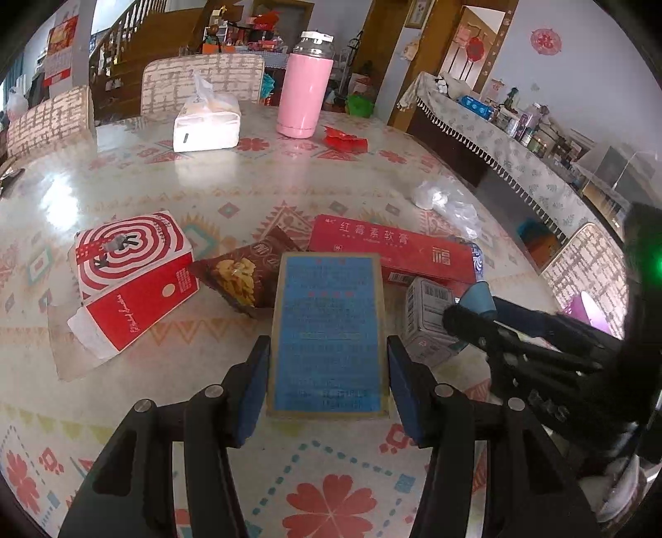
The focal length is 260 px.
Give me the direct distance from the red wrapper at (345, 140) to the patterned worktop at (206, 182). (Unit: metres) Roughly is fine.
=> roughly 0.24 m
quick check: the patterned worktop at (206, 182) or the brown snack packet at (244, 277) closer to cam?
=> The brown snack packet is closer.
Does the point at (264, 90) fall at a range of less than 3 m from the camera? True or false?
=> True
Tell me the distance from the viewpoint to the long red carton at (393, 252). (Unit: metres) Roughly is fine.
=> Looks like 0.19 m.
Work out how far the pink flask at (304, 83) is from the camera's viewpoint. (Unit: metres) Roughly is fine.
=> Estimated at 0.30 m.
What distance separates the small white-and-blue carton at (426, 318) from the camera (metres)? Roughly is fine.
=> I'd estimate 0.16 m.
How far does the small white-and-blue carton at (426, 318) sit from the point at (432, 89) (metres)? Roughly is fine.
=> Around 1.68 m.
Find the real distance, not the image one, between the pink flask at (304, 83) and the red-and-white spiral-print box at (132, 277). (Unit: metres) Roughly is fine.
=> It's about 0.35 m.
